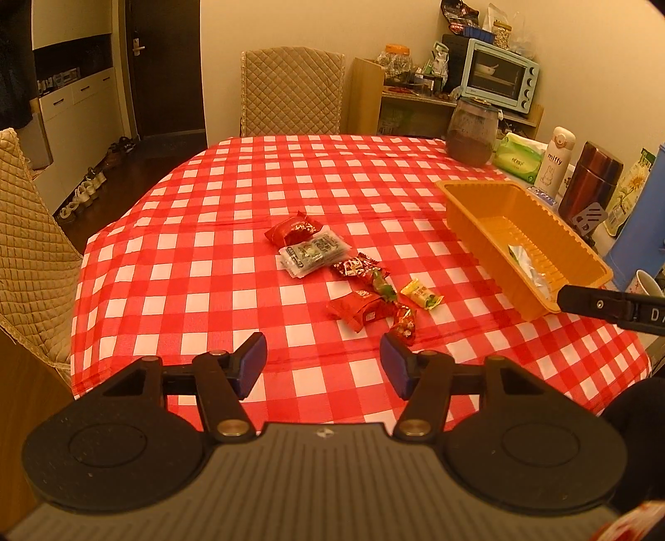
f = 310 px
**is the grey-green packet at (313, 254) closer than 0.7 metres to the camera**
yes

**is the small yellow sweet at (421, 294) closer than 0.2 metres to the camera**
no

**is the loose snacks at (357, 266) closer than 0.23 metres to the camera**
no

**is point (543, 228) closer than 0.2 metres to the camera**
no

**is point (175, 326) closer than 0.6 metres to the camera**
yes

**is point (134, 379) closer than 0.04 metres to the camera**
no

